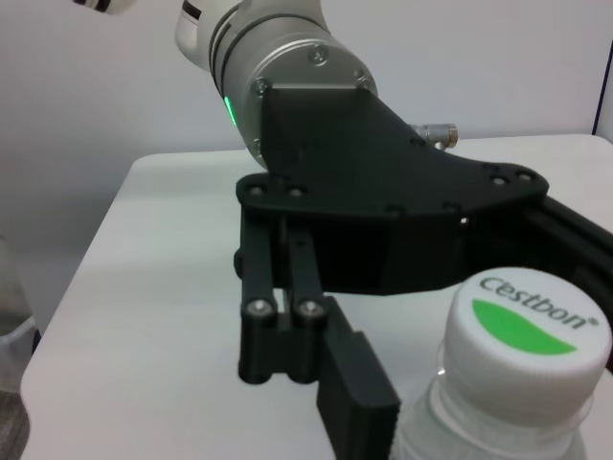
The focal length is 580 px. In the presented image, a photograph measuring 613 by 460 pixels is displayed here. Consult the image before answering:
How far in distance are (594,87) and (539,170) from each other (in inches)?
5.74

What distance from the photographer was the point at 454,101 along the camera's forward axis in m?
0.722

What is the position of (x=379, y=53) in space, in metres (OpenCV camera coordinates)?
(0.079, -0.210, 0.686)

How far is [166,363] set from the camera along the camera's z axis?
0.420 meters

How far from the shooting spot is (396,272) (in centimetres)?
17.5

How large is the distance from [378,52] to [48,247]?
0.516 m

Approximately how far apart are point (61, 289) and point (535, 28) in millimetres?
722

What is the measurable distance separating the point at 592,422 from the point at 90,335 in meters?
0.357

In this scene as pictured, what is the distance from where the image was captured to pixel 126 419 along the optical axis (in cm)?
37.8

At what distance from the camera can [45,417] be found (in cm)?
38.1

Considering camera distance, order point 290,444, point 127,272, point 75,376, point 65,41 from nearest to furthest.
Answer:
point 290,444 < point 75,376 < point 127,272 < point 65,41

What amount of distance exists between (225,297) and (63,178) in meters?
0.384

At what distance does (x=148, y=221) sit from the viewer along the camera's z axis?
59.3cm

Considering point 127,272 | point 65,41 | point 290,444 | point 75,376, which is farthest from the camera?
point 65,41

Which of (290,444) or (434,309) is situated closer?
(290,444)

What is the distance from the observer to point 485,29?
676mm

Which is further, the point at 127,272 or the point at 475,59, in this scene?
the point at 475,59

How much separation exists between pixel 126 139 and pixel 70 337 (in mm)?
344

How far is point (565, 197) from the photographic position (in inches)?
24.07

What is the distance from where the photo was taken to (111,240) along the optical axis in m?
0.566

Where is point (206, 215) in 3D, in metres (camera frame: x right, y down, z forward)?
(-0.110, -0.017, 0.602)

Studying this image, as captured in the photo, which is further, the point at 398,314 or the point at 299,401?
the point at 398,314

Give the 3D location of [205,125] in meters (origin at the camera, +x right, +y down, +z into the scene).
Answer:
(-0.133, -0.132, 0.722)
